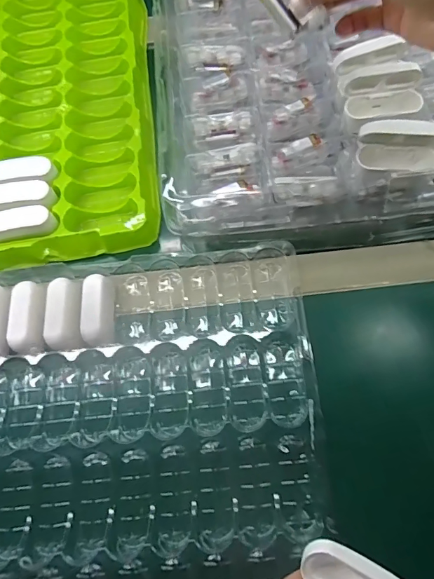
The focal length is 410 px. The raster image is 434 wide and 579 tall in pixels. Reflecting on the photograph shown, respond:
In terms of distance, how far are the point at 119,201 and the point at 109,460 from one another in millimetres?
246

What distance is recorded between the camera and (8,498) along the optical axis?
33.3 centimetres

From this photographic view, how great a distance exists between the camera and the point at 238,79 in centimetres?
40.9

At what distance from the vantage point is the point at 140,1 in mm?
504

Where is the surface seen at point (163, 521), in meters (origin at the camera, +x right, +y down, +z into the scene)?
(-0.039, 0.175, 0.315)

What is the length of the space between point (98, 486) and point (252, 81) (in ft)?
1.301

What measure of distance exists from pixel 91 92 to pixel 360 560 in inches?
19.24

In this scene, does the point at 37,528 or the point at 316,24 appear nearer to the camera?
the point at 316,24

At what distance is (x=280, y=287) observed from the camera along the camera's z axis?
366 millimetres

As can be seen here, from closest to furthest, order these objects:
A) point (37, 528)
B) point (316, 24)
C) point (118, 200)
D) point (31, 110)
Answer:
point (316, 24) → point (37, 528) → point (118, 200) → point (31, 110)

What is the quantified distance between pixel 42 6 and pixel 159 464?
0.566m

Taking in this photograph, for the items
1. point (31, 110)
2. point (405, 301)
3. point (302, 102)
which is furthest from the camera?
point (405, 301)

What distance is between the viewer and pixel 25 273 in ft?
1.251

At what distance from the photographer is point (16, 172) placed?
411mm

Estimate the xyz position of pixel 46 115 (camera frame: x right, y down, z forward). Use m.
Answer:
(-0.194, -0.200, 0.474)

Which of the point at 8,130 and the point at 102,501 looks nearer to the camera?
the point at 102,501

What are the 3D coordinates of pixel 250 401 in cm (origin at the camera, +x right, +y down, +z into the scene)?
(2.9, 9.2, 33.8)

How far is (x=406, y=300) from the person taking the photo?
56.8 cm

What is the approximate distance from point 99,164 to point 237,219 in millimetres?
175

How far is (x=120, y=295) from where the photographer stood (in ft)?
1.263

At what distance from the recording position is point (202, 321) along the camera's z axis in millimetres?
366

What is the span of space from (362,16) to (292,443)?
32.7 cm

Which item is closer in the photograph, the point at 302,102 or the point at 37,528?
the point at 37,528
